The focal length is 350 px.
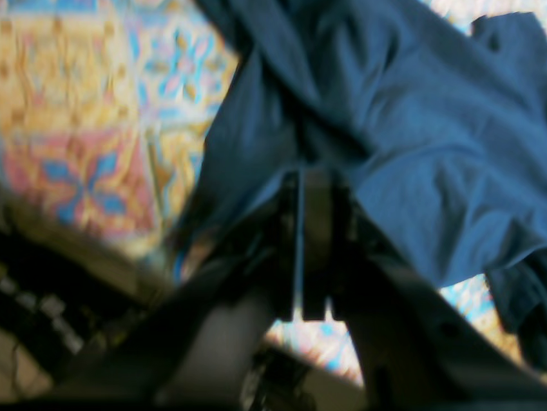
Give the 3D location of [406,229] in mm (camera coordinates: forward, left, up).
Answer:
(339, -135, -24)

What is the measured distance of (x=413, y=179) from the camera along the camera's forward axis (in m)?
0.35

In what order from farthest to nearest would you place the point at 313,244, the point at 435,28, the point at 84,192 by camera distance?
the point at 435,28, the point at 84,192, the point at 313,244

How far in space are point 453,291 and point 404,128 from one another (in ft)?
0.61

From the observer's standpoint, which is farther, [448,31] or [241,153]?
[448,31]

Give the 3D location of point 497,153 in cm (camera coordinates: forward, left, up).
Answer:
(40.5, -27.7, 6.5)

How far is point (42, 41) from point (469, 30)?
479mm

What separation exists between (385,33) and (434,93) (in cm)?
8.9

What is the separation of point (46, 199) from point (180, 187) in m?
0.09

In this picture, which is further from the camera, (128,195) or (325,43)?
(325,43)

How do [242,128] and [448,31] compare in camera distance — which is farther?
[448,31]

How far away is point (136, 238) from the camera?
0.906 ft

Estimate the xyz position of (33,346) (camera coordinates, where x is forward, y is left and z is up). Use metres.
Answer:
(0.839, 0.535, -0.318)

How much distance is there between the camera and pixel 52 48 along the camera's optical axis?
11.38 inches

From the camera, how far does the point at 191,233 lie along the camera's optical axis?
0.29 m

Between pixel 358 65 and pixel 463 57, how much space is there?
16.7 centimetres

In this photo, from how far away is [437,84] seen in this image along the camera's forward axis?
1.288ft

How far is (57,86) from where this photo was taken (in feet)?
0.93

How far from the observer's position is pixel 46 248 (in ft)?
2.86

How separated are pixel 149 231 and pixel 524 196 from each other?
0.42 metres

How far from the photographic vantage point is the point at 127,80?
0.984 ft

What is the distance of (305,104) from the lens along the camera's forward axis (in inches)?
13.29

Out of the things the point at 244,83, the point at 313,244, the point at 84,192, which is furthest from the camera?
the point at 244,83
